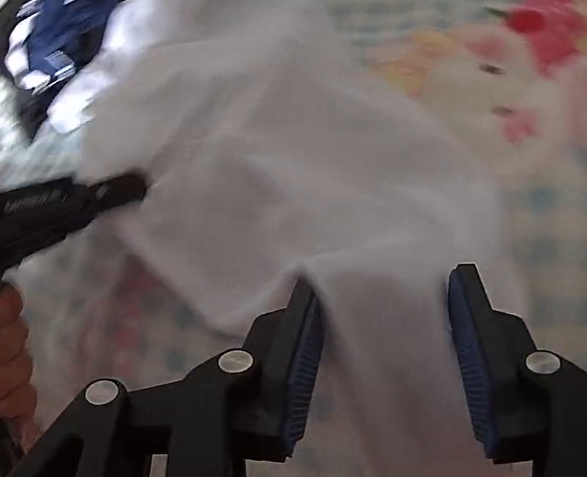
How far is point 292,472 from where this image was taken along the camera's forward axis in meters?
0.214

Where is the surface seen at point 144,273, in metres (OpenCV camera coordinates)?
(-0.102, 0.026, 0.299)

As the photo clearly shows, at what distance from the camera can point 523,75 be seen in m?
0.244

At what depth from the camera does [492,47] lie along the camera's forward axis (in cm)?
26.4

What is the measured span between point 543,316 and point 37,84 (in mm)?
619

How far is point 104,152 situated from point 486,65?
0.815ft

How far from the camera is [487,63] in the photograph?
10.26 inches

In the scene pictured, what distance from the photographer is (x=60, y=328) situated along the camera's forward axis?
320 mm

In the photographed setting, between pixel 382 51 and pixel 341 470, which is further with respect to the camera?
pixel 382 51

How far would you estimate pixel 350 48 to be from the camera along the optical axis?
12.38 inches

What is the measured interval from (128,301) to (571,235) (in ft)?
0.887

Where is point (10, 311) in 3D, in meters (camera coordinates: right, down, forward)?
(-0.159, 0.046, 0.216)

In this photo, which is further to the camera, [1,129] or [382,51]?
[1,129]

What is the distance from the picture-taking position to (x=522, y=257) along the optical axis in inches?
7.50

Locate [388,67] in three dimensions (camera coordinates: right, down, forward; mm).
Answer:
(63, -116, 288)

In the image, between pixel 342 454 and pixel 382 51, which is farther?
pixel 382 51

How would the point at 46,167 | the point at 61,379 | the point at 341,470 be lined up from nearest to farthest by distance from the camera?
the point at 341,470
the point at 61,379
the point at 46,167

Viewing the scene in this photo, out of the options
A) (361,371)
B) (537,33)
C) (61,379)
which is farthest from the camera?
(61,379)

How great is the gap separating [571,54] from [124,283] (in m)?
0.340

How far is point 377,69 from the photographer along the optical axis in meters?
0.292

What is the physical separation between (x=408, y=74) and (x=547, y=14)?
0.383 ft

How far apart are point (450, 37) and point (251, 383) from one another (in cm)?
28.5

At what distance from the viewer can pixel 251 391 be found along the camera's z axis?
0.080m
